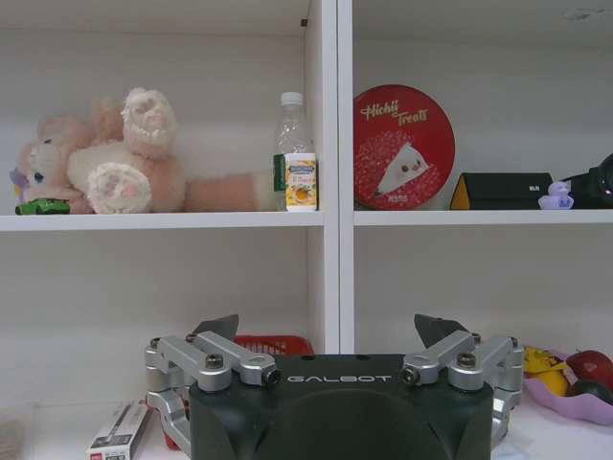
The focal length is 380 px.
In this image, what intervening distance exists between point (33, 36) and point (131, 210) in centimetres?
42.7

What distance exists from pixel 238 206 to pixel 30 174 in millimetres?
323

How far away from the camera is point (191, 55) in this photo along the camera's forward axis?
0.670 metres

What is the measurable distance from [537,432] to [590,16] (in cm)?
68.6

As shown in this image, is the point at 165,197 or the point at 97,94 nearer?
the point at 165,197

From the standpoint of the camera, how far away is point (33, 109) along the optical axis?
0.650m

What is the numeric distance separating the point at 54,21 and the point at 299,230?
1.766 feet

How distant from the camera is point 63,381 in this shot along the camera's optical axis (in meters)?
0.680

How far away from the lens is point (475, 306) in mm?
757

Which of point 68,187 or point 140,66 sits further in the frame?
point 140,66

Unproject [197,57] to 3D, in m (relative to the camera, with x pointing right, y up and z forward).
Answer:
(-0.198, 0.318, 0.671)

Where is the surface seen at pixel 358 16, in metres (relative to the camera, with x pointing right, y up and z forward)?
(0.084, 0.363, 0.621)

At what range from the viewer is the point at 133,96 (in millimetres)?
486

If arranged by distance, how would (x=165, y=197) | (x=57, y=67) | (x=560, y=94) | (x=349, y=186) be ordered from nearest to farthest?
(x=349, y=186)
(x=165, y=197)
(x=57, y=67)
(x=560, y=94)

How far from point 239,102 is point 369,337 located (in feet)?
1.669

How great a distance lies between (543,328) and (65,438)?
89.5cm

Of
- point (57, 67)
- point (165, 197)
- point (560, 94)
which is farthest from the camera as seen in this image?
point (560, 94)

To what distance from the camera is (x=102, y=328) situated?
0.682 metres

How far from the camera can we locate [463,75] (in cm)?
72.5

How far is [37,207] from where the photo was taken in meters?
0.498

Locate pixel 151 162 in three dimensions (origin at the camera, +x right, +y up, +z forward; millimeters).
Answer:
(-229, 107, 550)

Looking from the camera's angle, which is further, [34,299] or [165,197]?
[34,299]

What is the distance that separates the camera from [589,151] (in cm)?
76.0
